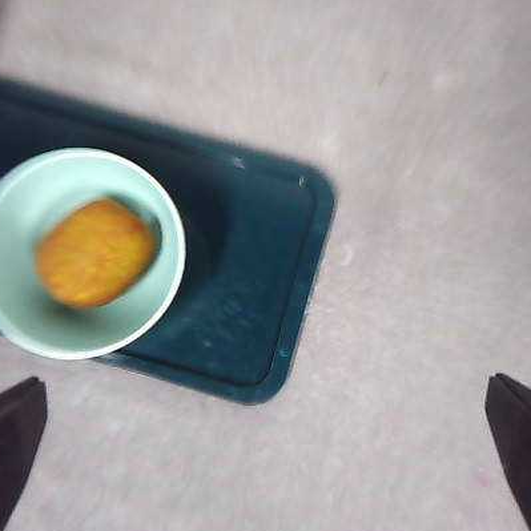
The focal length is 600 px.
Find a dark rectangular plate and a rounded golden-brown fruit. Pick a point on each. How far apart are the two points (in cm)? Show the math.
Dark rectangular plate: at (257, 209), depth ~ 40.4 cm
Rounded golden-brown fruit: at (100, 249), depth ~ 35.5 cm
Difference across the image ~ 9.6 cm
Depth difference = 40.4 - 35.5 = 4.9 cm
Total distance = sqrt(difference across the image**2 + depth difference**2) = sqrt(9.6**2 + 4.9**2) = 10.8 cm
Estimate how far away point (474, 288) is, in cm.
40.1
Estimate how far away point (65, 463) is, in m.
0.387
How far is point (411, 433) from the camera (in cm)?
38.9
